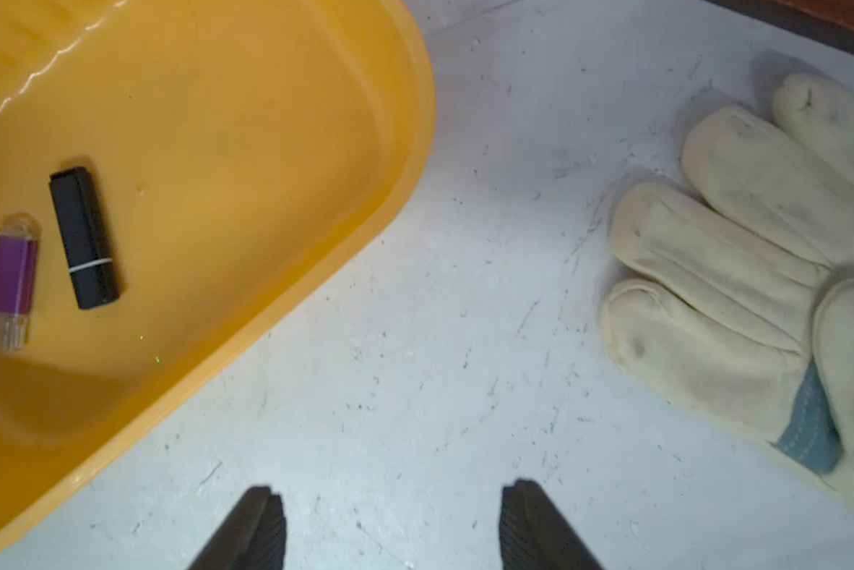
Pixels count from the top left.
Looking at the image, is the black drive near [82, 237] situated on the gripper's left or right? The black drive near [82, 237]? left.
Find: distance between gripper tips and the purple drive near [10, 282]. I'd put it at 20.2 cm.
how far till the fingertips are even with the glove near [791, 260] 11.9 cm forward.
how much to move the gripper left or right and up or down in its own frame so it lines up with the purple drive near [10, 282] The gripper should go 16.5 cm left and 2.3 cm down.
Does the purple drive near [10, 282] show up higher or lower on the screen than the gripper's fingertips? The purple drive near [10, 282] is higher in the image.
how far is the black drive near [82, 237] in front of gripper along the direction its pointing About 12.2 cm.
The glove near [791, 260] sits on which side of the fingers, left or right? Right, no doubt.
